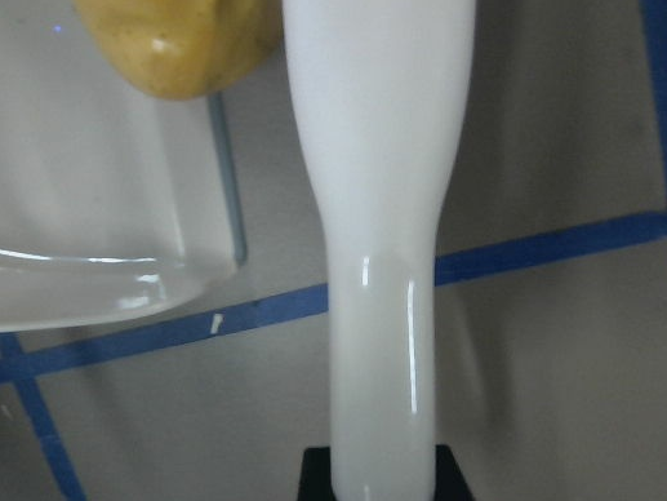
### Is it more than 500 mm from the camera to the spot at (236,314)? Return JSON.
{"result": false}

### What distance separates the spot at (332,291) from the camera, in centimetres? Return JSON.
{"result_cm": 13.0}

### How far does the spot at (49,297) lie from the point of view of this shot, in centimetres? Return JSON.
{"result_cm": 20.9}

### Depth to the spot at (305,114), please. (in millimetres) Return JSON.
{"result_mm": 126}

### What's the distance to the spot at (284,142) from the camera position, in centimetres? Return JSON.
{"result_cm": 19.4}

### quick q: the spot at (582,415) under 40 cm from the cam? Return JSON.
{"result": true}

